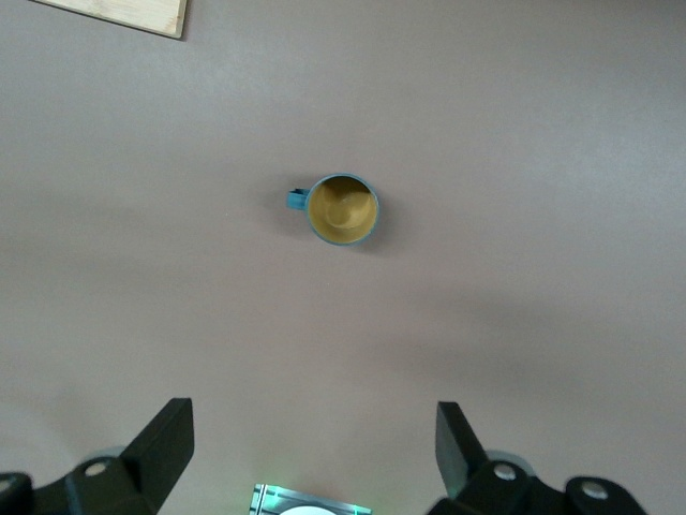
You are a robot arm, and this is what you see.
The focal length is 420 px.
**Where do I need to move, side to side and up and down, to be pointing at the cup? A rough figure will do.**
1 cm to the right and 8 cm up

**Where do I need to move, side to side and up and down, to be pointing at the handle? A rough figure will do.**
4 cm to the left and 9 cm up

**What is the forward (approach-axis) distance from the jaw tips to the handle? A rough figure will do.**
33 cm

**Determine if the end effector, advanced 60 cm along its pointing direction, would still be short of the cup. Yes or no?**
No

